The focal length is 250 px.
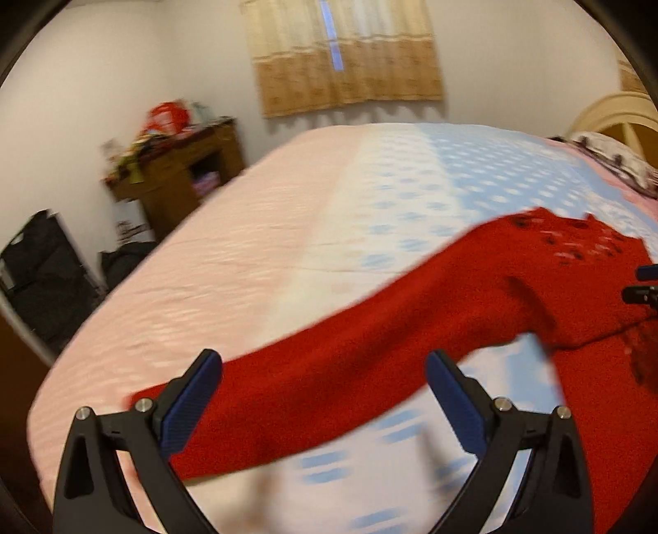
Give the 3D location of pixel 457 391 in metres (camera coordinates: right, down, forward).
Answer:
(0.048, 0.040, 0.074)

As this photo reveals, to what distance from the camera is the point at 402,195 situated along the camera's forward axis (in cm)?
40.9

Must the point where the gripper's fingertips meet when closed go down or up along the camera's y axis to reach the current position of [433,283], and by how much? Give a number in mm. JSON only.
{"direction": "up", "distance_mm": 32}

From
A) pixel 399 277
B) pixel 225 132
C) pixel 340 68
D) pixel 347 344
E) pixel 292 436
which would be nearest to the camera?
pixel 292 436

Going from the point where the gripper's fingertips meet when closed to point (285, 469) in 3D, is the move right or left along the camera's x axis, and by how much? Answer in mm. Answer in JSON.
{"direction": "left", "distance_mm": 24}

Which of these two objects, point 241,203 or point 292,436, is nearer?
point 292,436

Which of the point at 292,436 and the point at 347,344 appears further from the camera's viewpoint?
the point at 347,344

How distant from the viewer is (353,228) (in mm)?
355

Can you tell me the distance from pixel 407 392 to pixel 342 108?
212.3 centimetres

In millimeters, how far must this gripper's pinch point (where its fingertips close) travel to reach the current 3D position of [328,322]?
99

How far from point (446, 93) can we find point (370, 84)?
61.5cm

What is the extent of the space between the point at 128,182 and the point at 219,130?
87.7cm

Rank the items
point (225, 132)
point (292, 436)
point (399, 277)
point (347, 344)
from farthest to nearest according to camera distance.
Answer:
point (225, 132) → point (399, 277) → point (347, 344) → point (292, 436)

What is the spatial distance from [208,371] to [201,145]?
1945 mm

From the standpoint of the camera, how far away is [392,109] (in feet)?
5.271

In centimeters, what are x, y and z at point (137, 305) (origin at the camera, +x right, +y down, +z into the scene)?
(-27.5, 3.7, 30.0)

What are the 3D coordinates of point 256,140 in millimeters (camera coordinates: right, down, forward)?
(-603, -1276, 1985)

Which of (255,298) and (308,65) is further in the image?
(308,65)

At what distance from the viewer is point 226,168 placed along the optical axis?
1819 mm

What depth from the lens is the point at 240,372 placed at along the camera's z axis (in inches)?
7.66

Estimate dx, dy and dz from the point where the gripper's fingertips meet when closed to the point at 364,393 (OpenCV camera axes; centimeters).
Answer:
(3.1, 4.8, 3.7)

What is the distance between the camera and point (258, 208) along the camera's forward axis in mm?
467

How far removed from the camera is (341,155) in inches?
25.99

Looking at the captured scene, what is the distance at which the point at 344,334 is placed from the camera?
20.5 cm

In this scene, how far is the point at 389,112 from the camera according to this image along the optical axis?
1.631 metres

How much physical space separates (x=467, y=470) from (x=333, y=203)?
16.46 inches

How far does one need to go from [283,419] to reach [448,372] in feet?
0.402
